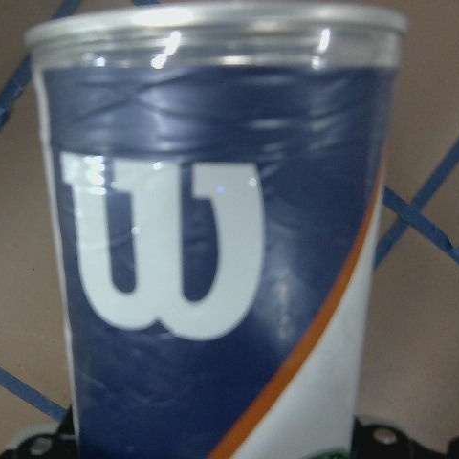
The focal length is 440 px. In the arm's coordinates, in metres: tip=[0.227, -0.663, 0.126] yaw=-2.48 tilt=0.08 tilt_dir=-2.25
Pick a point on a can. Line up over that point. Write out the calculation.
Can: pixel (214, 133)
Where the gripper would land: (200, 392)
Error right in the image ≈ 0.007 m
Error up in the image ≈ 0.093 m
Image right, in the arm's axes = (cos(yaw), sin(yaw)) = (cos(-2.48), sin(-2.48)) = (-0.789, -0.614)
Image up, in the arm's axes = (-sin(yaw), cos(yaw)) = (0.614, -0.789)
Move = error right × image right + error up × image up = 0.007 × (-0.789, -0.614) + 0.093 × (0.614, -0.789) = (0.052, -0.078) m
New position = tip + move = (0.227, -0.663) + (0.052, -0.078) = (0.279, -0.741) m
Distance to move = √(0.052² + (-0.078)²) = 0.094 m
Already lined up (within 0.02 m)? 0.094 ≥ 0.02, so no
